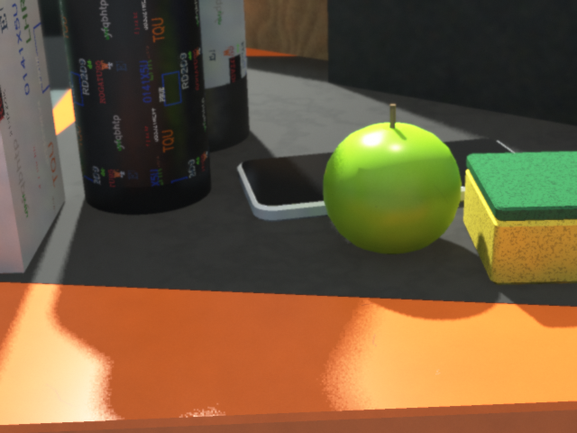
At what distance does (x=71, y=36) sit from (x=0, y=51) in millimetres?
61

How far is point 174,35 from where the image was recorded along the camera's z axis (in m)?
0.406

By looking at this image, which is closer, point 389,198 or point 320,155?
point 389,198

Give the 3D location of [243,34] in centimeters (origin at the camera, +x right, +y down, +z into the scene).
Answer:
(-2.7, -11.2, 52.3)

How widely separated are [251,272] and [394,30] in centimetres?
30.7

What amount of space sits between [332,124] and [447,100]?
0.095 metres

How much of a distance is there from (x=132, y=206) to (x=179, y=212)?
0.079 ft

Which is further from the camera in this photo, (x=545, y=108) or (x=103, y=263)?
(x=545, y=108)

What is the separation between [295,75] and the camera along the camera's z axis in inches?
27.38

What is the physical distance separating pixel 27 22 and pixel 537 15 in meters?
0.318

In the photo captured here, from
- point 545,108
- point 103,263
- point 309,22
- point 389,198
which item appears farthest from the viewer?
point 309,22

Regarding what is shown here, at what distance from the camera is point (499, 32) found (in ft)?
1.842

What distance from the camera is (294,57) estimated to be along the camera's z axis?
75.8 cm

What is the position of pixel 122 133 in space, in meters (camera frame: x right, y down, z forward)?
(-0.081, -0.041, 0.415)

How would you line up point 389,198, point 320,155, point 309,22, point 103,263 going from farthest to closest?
point 309,22 → point 320,155 → point 103,263 → point 389,198

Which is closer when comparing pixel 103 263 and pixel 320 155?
pixel 103 263

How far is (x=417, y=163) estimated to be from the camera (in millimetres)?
350

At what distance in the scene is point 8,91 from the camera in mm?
360

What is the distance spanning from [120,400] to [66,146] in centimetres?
28.8

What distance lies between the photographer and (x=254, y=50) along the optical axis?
78.9cm

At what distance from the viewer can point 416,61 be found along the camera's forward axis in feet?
2.001

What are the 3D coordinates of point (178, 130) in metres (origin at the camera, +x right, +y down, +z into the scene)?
(-0.055, -0.043, 0.422)

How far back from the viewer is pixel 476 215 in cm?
37.6
